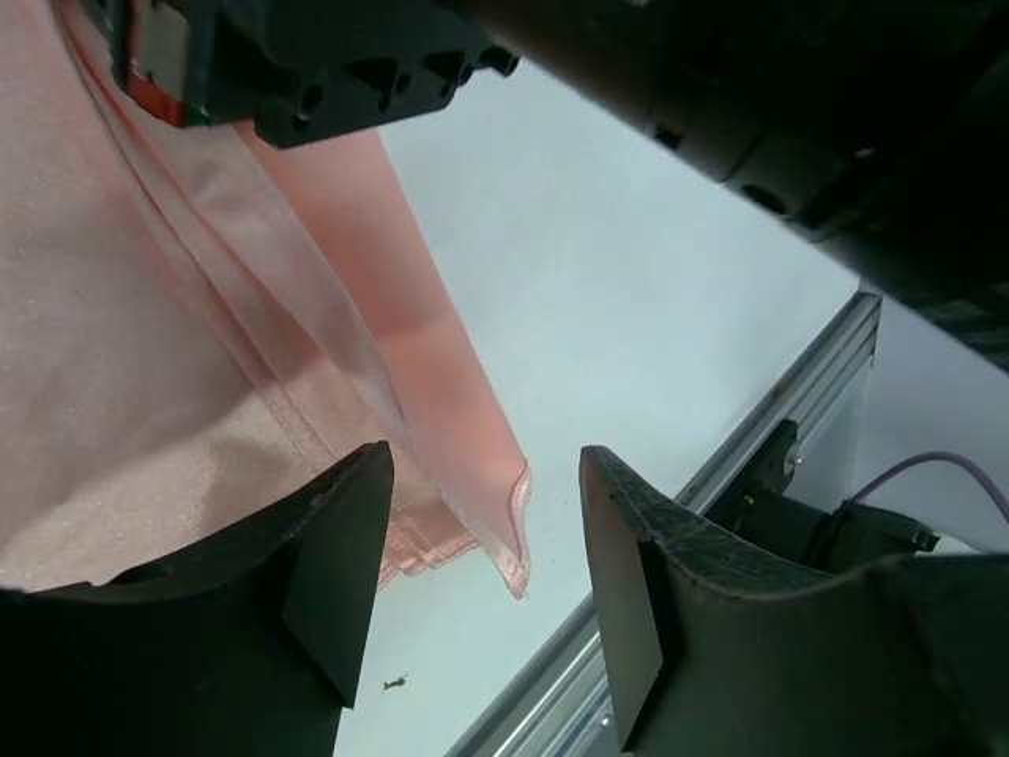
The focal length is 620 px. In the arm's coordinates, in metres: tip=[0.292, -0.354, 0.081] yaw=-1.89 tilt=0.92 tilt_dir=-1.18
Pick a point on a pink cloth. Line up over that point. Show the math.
Pink cloth: pixel (229, 314)
Spot straight below the gripper: (347, 392)
Offset right in the image ≈ -0.030 m
Offset up in the image ≈ 0.029 m
Image right, in the arm's axes = (cos(yaw), sin(yaw)) = (cos(-1.89), sin(-1.89)) = (-0.314, -0.949)
Image up, in the arm's axes = (-sin(yaw), cos(yaw)) = (0.949, -0.314)
Move = offset right · image right + offset up · image up = -0.030 · (-0.314, -0.949) + 0.029 · (0.949, -0.314) = (0.037, 0.019) m
Goal = tip + move = (0.292, -0.354) + (0.037, 0.019) = (0.329, -0.335) m
Length of the move = √(0.037² + 0.019²) = 0.042 m
Lined up before moving (within 0.02 m)? 0.042 ≥ 0.02, so no
